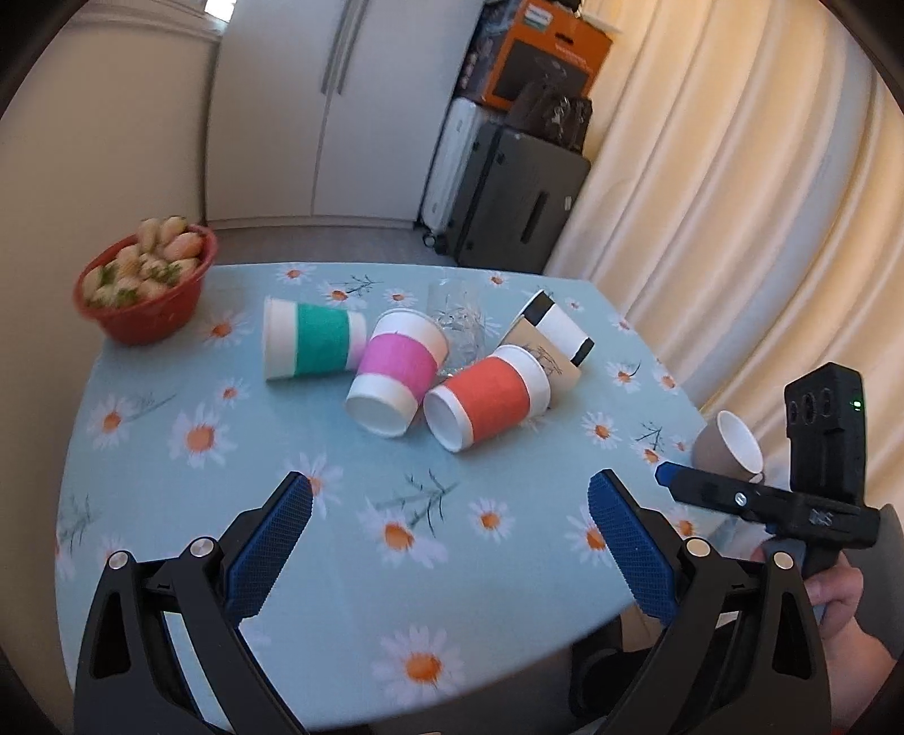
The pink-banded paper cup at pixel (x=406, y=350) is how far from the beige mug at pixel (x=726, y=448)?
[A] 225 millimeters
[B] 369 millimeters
[B] 369 millimeters
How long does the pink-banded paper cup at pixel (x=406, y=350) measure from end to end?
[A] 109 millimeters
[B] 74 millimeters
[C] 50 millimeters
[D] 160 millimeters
[A] 109 millimeters
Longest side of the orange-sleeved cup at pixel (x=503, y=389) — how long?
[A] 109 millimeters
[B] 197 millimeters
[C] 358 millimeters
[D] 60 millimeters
[A] 109 millimeters
